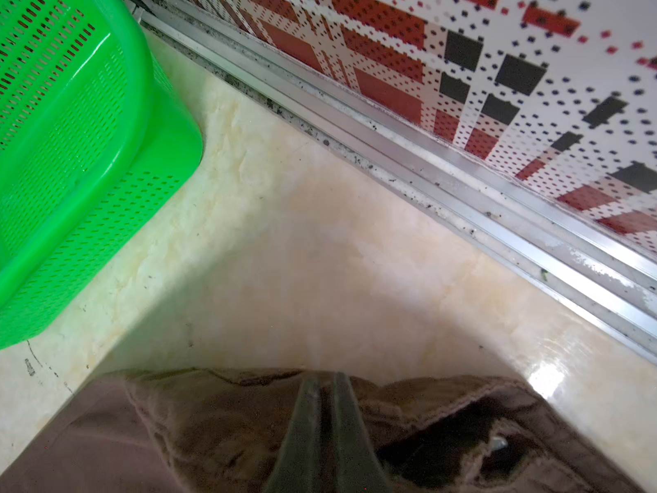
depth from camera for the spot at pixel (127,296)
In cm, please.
27.6 centimeters
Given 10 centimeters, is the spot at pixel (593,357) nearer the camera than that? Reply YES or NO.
NO
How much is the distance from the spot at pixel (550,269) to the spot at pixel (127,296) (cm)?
37.1 centimeters
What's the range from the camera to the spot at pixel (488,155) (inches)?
9.1 inches
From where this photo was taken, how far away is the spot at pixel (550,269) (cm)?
19.9 centimeters
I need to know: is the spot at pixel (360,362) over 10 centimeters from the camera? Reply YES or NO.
YES
